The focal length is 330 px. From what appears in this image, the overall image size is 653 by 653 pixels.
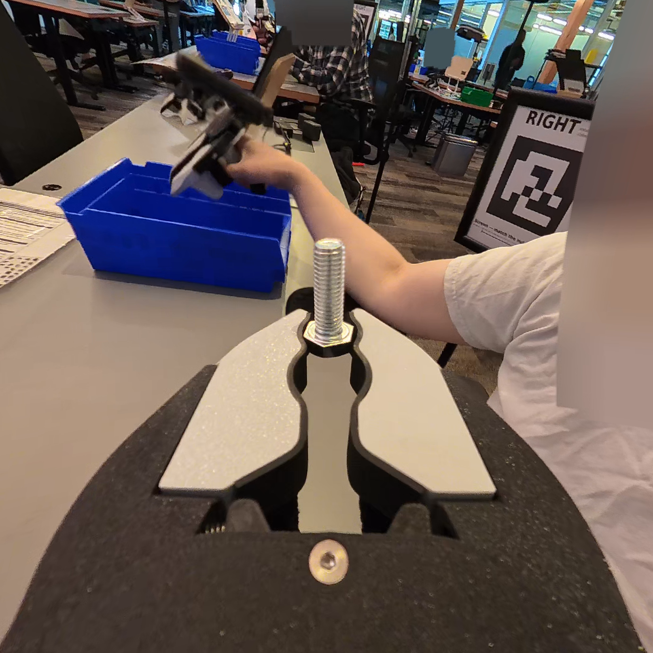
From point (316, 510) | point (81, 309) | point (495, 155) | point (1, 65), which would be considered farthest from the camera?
point (1, 65)

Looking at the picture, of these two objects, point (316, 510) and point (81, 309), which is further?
point (81, 309)

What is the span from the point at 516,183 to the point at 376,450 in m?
0.769

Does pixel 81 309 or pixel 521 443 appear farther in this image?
pixel 81 309

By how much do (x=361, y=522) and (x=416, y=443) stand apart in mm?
274

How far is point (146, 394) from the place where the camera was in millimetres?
359

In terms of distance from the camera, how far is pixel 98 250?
471 mm

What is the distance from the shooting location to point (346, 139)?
2145mm

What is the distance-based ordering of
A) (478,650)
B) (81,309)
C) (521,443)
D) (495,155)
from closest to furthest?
(478,650) → (521,443) → (81,309) → (495,155)

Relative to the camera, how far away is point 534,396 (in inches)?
12.39

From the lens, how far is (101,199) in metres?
0.510

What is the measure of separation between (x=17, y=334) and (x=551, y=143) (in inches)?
34.14

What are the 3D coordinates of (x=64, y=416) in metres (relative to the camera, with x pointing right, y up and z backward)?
(-0.257, -0.090, -0.325)

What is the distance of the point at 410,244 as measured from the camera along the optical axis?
2446mm

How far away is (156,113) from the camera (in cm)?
132.2

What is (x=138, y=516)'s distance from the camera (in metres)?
0.058

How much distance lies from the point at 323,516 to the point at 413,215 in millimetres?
2920

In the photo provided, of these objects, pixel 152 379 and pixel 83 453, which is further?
pixel 152 379

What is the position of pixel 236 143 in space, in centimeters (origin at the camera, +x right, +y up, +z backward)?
(-12.7, 26.2, -47.9)

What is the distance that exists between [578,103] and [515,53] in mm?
5782

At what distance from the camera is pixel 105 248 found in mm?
468

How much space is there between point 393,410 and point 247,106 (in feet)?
1.673

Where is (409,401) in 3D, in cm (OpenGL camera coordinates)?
(2.2, -2.0, -8.3)
